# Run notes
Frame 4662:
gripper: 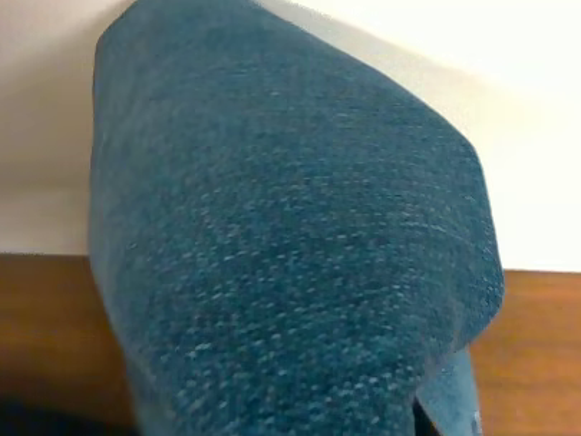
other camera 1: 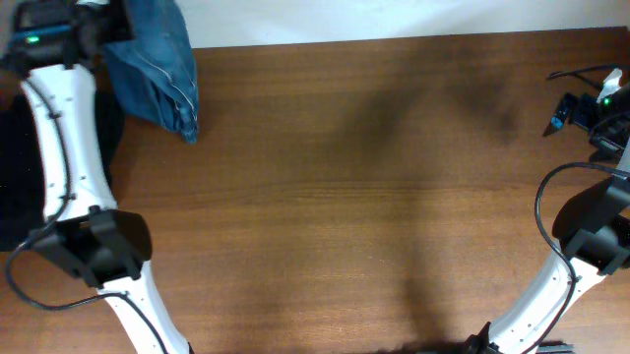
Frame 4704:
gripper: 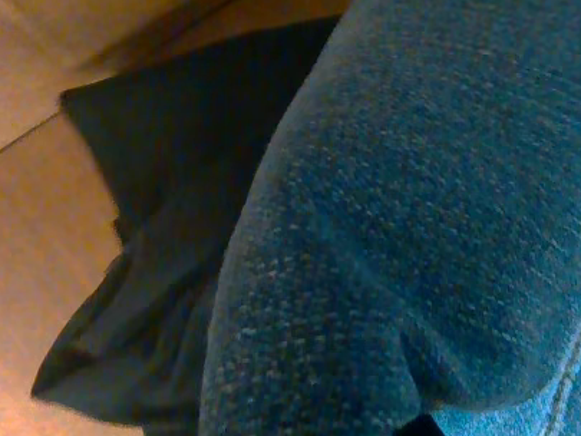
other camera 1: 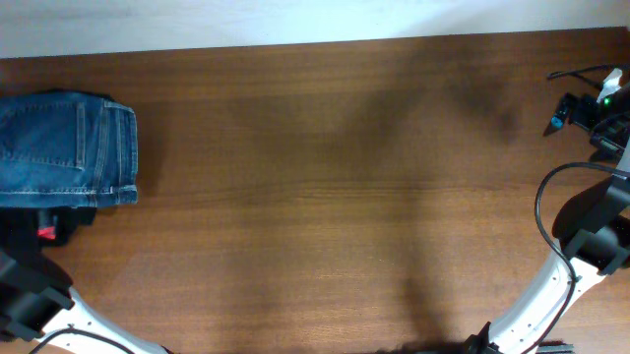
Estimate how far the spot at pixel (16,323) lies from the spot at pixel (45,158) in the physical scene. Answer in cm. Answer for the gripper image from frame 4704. 11.3cm
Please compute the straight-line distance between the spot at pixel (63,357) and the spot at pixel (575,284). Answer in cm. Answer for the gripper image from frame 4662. 47.7cm
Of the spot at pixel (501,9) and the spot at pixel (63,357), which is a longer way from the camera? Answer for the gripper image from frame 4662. the spot at pixel (63,357)
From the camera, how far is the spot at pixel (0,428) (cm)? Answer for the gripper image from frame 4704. 32.6cm
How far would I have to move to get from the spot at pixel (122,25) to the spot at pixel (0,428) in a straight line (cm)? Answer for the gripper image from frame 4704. 27.6cm
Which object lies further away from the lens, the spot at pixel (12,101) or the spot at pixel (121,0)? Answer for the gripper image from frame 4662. the spot at pixel (12,101)
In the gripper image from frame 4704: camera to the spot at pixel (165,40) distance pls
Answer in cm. 33.1cm
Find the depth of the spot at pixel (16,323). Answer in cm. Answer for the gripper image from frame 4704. 32.8cm
